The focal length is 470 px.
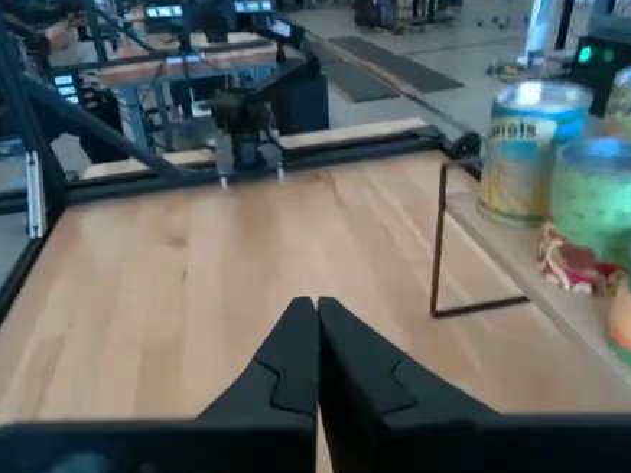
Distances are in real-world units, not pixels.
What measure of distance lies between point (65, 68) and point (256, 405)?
2.348 metres

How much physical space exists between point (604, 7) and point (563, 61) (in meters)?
0.581

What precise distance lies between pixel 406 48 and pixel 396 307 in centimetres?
528.6

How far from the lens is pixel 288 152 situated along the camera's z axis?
939mm

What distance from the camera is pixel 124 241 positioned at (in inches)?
27.99

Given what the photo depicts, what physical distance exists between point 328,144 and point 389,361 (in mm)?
915

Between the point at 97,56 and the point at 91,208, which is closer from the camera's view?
the point at 91,208

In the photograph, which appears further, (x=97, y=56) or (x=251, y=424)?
(x=97, y=56)

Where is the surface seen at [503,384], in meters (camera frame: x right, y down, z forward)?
(0.171, 0.136, 0.444)

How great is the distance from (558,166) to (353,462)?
0.290 metres

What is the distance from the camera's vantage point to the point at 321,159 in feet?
2.974

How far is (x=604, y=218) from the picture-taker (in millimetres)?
296

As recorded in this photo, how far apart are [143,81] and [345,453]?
6.998ft

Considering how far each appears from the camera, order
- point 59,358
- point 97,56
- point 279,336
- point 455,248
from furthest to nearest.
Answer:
point 97,56 > point 455,248 > point 59,358 > point 279,336

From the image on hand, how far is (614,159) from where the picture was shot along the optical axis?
1.044 feet

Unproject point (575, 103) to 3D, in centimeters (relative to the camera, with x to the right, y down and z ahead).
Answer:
(19.0, -9.8, 36.3)

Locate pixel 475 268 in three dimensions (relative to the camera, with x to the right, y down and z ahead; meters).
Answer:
(0.197, 0.041, 0.600)

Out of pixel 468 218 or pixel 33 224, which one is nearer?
pixel 468 218

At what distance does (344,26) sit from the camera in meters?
5.832

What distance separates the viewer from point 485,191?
1.359 feet

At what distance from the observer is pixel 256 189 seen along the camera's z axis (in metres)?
0.837

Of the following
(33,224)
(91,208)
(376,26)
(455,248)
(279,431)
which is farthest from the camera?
(376,26)

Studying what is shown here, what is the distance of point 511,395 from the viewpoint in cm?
43.2
